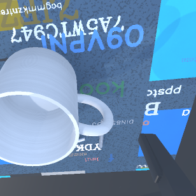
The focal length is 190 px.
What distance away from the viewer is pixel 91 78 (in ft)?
0.733

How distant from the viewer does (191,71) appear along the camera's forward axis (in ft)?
0.768

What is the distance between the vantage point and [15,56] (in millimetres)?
181

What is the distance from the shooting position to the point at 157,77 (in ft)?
0.765

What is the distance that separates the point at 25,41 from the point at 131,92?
13.4 centimetres

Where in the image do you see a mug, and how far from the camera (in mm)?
[35,118], 227 mm

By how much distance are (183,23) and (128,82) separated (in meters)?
0.078

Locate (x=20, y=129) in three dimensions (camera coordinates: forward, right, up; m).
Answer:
(0.205, -0.086, -0.035)

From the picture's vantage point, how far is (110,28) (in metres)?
0.192

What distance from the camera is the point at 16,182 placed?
1.097 ft

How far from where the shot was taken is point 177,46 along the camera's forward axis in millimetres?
213

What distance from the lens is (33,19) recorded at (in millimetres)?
176

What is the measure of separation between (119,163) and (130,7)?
0.234 meters

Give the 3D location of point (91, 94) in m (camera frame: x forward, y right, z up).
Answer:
(0.237, -0.008, 0.004)
